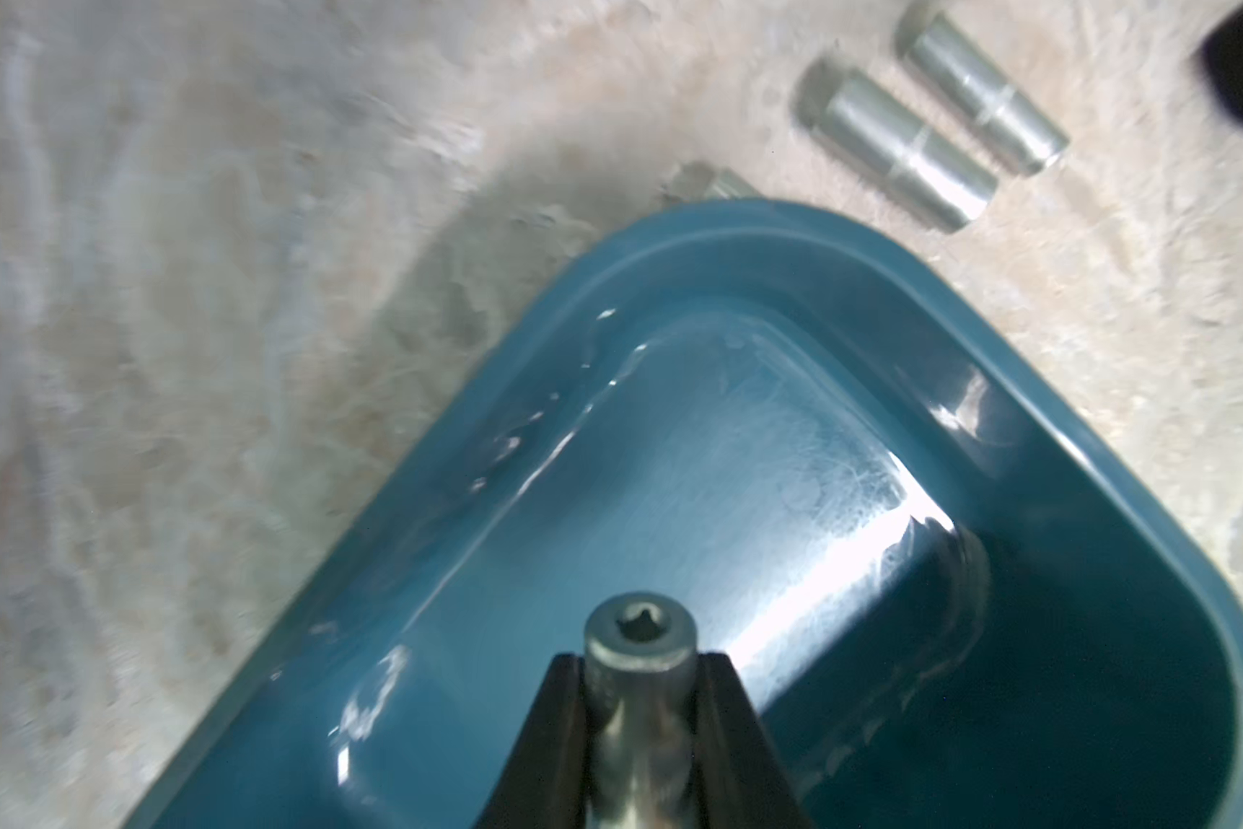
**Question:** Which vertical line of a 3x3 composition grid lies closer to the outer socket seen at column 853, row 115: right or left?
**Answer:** Right

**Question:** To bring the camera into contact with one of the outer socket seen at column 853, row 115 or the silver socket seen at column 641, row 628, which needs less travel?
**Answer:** The silver socket

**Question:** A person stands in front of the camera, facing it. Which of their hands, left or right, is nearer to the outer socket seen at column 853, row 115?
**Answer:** Left

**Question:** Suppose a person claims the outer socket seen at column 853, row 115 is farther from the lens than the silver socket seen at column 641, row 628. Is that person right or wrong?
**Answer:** Right

